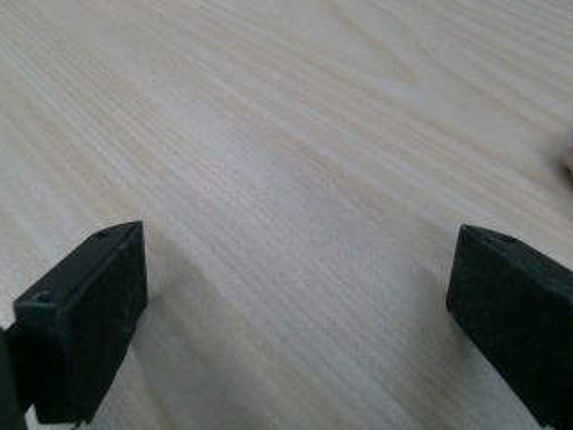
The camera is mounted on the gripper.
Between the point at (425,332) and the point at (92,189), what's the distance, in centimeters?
Around 10.4 cm, point to point.
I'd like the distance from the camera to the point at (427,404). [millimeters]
94 mm.
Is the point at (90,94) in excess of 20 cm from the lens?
No.
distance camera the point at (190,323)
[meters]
The camera is 0.099 m from the point at (190,323).
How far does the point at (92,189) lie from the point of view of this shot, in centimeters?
11.6 cm.
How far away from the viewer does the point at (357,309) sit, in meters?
0.104 m, roughly.
